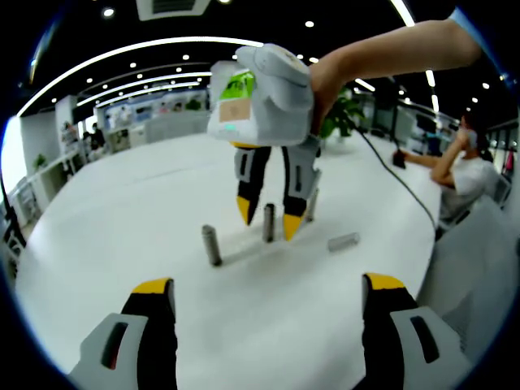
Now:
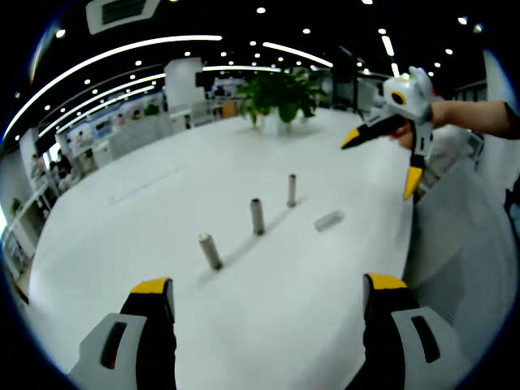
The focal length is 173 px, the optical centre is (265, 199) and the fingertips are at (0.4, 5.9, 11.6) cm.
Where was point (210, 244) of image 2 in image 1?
[212, 237]
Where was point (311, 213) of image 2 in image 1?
[327, 231]
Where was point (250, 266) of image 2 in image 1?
[251, 271]
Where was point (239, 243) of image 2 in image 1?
[245, 245]
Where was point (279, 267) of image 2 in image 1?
[280, 279]
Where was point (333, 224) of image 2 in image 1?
[347, 247]
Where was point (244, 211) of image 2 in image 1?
[258, 215]
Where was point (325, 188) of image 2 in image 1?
[347, 209]
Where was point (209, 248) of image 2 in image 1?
[211, 241]
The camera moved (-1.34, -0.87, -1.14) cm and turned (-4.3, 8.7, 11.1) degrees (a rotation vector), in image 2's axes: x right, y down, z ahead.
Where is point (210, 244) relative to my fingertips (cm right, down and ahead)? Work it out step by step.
In image 1: (212, 237)
Lens distortion: small
With the camera's turn undone = (212, 237) rotated by (4.3, -8.7, -11.1) degrees = (191, 238)
Disparity in x = 191 − 210 = -19 px
Pixels from centre = 191 − 265 = -74 px
Depth = (focal length × move right − pixels from centre × move ahead) ÷ disparity = (173 × (-1.34) − (-74) × (-1.14)) ÷ (-19) = (-231.82 − 84.36) ÷ (-19) = -316.18 ÷ (-19) = 16.6 cm
Right of the camera ≈ -5.6 cm
Down from the camera ≈ 4.6 cm
From the fingertips = (right, down, depth) − fingertips = (-5.6, 4.6, 16.6) − (0.4, 5.9, 11.6) = (-6.0, -1.3, 5.0) cm
Is that point where the fingertips would close? no
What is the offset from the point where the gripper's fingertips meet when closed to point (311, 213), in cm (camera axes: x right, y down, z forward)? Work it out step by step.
In image 1: (327, 231)
Lens distortion: small
With the camera's turn undone = (327, 231) rotated by (4.3, -8.7, -11.1) degrees = (302, 207)
Disparity in x = 302 − 311 = -9 px, too small to triangulate
Depth by eye ≈ 28.2 cm
Right of the camera ≈ 7.8 cm
Down from the camera ≈ 2.4 cm
From the fingertips = (right, down, depth) − fingertips = (7.8, 2.4, 28.2) − (0.4, 5.9, 11.6) = (7.4, -3.5, 16.6) cm
Is that point where the fingertips would close? no
